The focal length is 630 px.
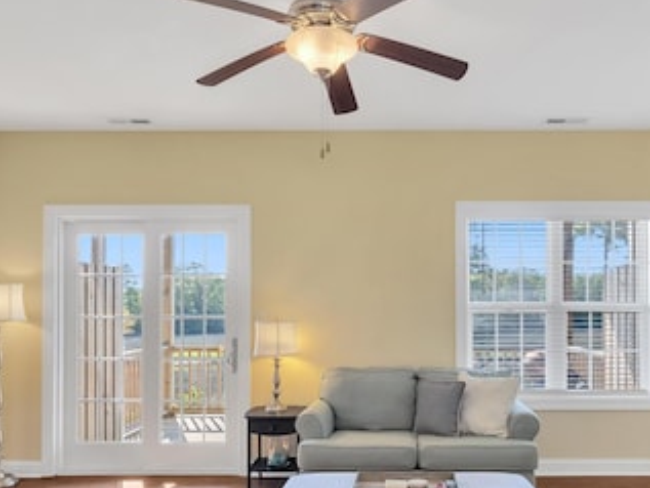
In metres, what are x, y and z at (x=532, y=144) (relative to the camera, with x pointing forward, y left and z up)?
(4.85, -1.62, 0.76)

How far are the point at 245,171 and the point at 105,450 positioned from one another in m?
2.43

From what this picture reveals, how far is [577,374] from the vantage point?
4729 mm

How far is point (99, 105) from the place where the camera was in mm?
4470

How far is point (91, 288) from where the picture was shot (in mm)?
5163

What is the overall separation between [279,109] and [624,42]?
7.33 ft

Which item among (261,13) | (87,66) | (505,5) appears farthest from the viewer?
(87,66)

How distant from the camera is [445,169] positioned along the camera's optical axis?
4895 millimetres

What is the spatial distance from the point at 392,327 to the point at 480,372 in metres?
0.77

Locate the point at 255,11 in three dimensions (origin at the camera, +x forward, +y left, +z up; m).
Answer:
(2.26, 0.23, 0.78)

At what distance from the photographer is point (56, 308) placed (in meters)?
5.09

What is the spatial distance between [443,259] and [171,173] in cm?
222

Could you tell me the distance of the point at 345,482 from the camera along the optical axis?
3078 millimetres

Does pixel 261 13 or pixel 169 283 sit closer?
pixel 261 13

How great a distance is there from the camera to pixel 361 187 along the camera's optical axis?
16.2ft

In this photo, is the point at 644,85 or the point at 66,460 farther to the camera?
the point at 66,460

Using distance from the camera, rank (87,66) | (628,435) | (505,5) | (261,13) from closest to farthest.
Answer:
(261,13) → (505,5) → (87,66) → (628,435)

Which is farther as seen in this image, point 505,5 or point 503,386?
point 503,386

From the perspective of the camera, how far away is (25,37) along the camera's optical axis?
11.1 ft

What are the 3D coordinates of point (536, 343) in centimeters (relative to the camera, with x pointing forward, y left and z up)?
(480, -167, -79)

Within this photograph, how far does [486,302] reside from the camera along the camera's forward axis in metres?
4.85

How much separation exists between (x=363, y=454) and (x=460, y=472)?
1.96ft

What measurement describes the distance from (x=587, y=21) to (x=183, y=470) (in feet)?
13.6
